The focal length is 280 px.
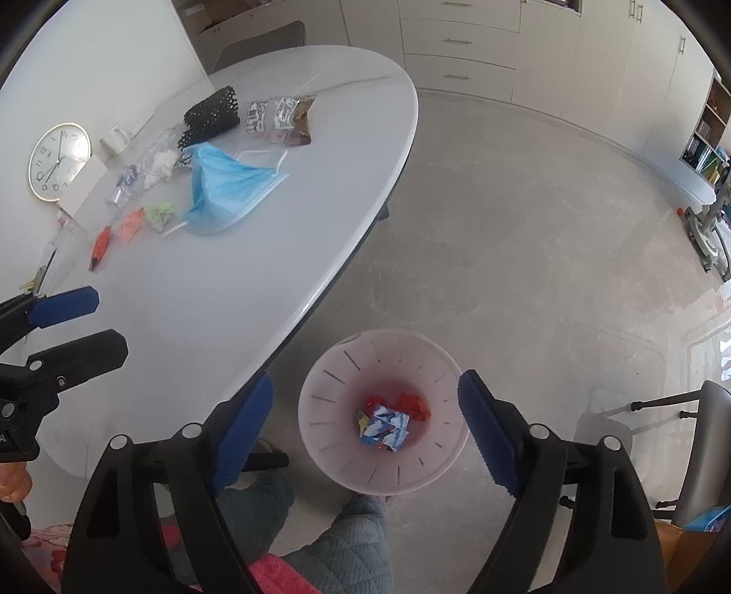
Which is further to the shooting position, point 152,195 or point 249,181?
point 152,195

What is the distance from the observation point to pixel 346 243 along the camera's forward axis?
22.9 cm

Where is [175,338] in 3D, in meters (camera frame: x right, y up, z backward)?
(-0.176, -0.034, -0.219)

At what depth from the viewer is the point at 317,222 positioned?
24.4 centimetres

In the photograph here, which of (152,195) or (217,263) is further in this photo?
(152,195)

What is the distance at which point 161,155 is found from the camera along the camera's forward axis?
0.332 m

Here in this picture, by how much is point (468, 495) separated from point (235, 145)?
105.4cm

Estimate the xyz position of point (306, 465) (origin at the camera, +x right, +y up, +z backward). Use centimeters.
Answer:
(-19.3, -53.9, -80.6)

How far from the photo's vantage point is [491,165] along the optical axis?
1.240 meters

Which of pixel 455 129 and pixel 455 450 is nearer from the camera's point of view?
pixel 455 450

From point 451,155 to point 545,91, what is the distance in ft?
3.404

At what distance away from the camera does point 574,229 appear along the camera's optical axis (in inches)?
40.43

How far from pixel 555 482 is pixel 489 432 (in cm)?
3.1

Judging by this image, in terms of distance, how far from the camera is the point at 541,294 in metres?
0.932

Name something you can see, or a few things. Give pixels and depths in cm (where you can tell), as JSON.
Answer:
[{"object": "white bin", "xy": [320, 411], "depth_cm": 43.0}, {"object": "blue-white wrapper", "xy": [384, 427]}, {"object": "white box", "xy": [85, 185]}, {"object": "grey chair", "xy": [704, 448]}, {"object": "clock", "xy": [60, 160]}]

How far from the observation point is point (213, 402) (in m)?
0.190

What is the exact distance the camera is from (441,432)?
45.0 cm

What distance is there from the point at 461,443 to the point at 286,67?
2.785 feet
